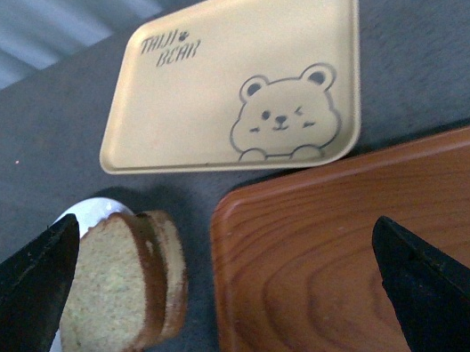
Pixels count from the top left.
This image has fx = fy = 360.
Along where the gripper points, the separation between its tips and the plate near x=241, y=80 is 29 cm.
Taken left-right from the claw, the plate near x=241, y=80 is located 4 cm right.
